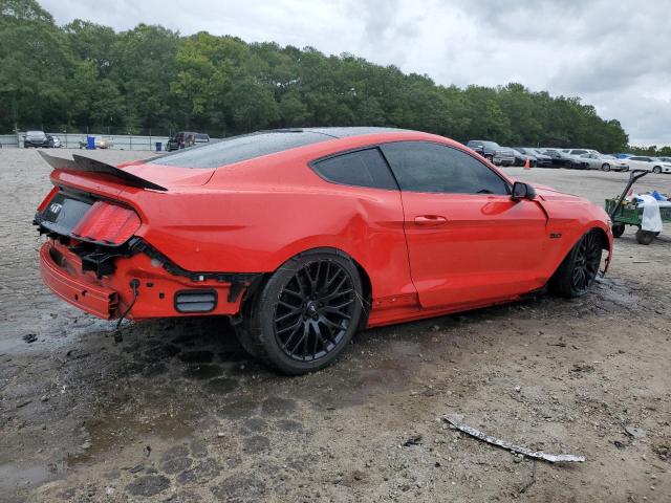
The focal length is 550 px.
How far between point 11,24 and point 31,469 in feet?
235

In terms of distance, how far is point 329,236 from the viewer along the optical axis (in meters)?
3.16

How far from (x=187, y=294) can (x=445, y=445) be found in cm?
147

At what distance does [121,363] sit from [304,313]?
3.88ft

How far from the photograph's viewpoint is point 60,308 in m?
4.34

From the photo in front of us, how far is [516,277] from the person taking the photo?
14.4 ft

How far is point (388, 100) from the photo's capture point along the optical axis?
79.8m

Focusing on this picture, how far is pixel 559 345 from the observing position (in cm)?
399

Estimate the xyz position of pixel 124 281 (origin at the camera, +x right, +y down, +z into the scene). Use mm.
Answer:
(-1048, 148, 2734)

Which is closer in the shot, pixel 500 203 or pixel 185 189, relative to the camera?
pixel 185 189

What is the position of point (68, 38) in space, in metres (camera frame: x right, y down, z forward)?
(-32.53, -26.01, 67.19)

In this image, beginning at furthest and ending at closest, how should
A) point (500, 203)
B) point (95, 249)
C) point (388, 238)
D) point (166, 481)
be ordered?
point (500, 203) > point (388, 238) > point (95, 249) > point (166, 481)

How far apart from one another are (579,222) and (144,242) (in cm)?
378

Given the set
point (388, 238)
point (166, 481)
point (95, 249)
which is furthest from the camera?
point (388, 238)

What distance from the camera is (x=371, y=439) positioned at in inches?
104

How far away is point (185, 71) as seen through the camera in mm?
67000

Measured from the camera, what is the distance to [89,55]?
69.6 metres

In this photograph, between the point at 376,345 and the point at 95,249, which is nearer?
the point at 95,249

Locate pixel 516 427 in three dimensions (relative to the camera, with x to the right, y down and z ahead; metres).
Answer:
(0.93, 0.90, 2.82)

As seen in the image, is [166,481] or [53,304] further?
[53,304]

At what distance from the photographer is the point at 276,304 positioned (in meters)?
3.03

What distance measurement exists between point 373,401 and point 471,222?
1564 mm

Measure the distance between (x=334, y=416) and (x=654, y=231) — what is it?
7.36m
